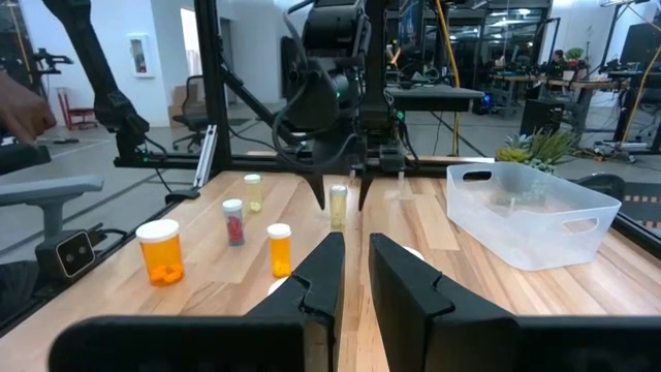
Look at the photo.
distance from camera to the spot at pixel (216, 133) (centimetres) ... 76.1
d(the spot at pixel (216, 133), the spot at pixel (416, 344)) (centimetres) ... 76.2
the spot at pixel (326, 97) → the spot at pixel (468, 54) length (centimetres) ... 454.5
